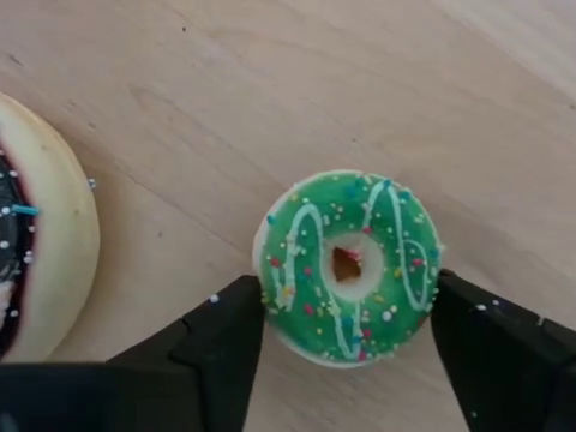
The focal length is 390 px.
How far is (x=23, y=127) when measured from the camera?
0.090 metres

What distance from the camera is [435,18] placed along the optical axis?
0.114 meters

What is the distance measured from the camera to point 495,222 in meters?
0.110

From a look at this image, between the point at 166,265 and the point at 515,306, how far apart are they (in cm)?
8.7

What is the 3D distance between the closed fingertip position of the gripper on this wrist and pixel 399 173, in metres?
0.035

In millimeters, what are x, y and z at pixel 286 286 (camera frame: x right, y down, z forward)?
(0, 16, 89)

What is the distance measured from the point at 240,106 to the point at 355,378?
83mm

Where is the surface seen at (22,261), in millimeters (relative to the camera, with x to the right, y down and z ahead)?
(-55, 9, 83)

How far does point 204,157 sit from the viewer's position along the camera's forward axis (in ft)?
0.367

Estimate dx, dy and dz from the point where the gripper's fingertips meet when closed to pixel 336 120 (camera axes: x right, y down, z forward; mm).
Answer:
(-3, -47, 4)

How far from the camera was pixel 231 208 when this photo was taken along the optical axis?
0.111 meters

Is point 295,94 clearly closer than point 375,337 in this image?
No

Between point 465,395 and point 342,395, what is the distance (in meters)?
0.035

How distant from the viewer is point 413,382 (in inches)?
4.20

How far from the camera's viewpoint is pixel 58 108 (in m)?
0.113

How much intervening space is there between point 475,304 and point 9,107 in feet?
0.368

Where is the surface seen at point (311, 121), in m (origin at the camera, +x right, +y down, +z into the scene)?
(0.007, -0.027, 0.112)

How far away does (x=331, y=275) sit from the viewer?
9.4cm

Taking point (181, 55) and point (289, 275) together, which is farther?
point (181, 55)

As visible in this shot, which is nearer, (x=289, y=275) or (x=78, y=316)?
(x=289, y=275)

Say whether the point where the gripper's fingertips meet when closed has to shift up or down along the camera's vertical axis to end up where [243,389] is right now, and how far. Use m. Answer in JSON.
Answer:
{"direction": "down", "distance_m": 0.017}

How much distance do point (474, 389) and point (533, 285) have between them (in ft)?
0.151

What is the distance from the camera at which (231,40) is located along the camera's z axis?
11.4 centimetres

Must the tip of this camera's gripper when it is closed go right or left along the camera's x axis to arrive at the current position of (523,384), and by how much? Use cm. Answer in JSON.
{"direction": "right", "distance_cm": 2.3}

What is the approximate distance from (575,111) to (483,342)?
8.2 centimetres
